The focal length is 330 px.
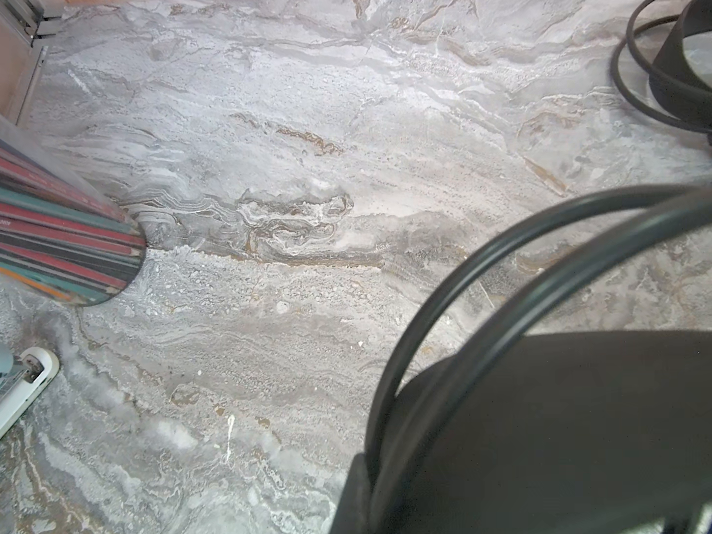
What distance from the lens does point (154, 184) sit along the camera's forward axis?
0.329m

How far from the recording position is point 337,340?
0.857 feet

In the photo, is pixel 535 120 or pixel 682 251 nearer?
pixel 682 251

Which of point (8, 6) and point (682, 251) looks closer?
point (682, 251)

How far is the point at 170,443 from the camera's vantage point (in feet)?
0.802

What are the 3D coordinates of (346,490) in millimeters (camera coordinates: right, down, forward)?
(-2, 50, 77)

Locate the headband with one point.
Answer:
(630, 411)

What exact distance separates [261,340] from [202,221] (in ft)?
0.394

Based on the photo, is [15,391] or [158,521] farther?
[15,391]

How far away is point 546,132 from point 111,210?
1.293 feet

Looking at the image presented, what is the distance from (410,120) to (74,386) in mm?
358

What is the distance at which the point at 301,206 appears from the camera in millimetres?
308

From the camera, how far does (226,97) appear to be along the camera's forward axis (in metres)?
0.364

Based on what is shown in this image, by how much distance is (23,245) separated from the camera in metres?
0.223

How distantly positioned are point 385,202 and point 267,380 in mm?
173

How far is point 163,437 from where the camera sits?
0.808ft

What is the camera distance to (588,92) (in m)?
0.333

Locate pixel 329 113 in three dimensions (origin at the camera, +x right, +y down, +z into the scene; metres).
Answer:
(-0.025, -0.145, 0.346)
